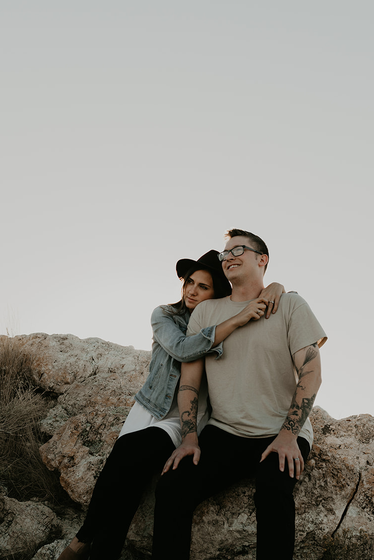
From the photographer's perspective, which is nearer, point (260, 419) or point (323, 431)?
point (260, 419)

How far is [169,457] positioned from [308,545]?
1211 millimetres

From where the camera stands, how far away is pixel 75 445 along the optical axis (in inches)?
167

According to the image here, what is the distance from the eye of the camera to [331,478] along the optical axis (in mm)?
3673

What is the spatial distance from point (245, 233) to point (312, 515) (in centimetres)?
223

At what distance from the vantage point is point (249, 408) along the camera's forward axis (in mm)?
3406

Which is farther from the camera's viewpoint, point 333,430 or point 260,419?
point 333,430

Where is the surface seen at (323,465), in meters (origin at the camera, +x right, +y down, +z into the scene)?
(1.05, 1.43, 3.72)

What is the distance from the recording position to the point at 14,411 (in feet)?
16.9

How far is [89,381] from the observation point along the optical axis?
571 cm

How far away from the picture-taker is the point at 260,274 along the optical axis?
408 cm

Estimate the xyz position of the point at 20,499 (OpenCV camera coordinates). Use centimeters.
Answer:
(-152, 201, 442)

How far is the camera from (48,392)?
601 cm

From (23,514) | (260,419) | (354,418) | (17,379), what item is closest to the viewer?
(260,419)

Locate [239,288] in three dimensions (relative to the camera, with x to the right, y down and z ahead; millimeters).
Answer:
(430, 81, 4045)

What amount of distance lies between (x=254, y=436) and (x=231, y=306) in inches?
42.9

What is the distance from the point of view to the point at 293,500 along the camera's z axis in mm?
2826

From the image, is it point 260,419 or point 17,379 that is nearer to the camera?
point 260,419

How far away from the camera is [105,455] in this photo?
4.13 metres

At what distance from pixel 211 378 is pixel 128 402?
131 centimetres

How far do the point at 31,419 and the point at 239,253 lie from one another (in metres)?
2.98

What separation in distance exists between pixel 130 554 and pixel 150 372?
142cm

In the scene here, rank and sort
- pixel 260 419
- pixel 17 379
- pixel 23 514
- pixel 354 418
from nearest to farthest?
pixel 260 419 → pixel 23 514 → pixel 354 418 → pixel 17 379
